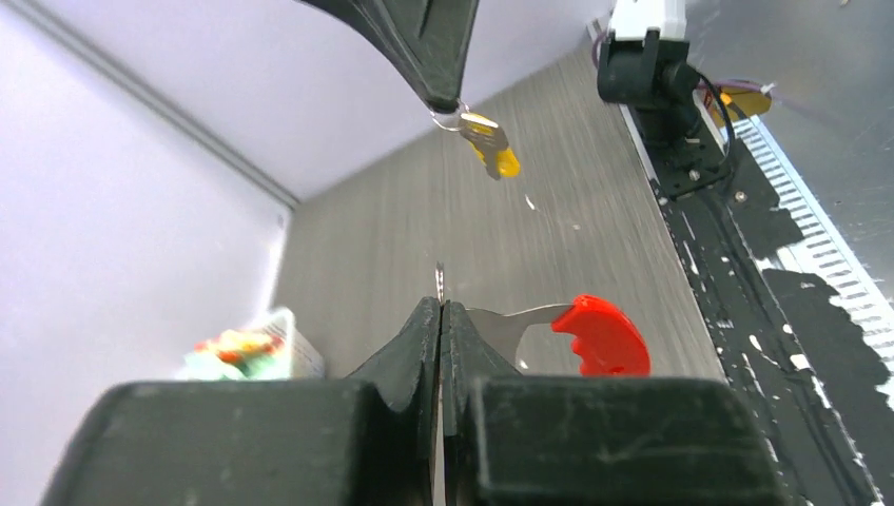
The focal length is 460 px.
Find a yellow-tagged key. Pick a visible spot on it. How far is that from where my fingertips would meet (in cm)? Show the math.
Where the fingertips would meet: at (439, 310), depth ≈ 14.9 cm
Yellow-tagged key: at (482, 132), depth ≈ 21.0 cm
Ahead = object depth − fingertip depth = 21.0 − 14.9 = 6.1 cm
Right of the fingertips ≈ 1.9 cm
Down from the fingertips ≈ -7.5 cm
Total distance = √(ahead² + right² + down²) = √(6.1² + 1.9² + (-7.5)²) = 9.9 cm
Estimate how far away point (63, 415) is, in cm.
58.8
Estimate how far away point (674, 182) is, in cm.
52.2
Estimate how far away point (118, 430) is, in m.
0.032
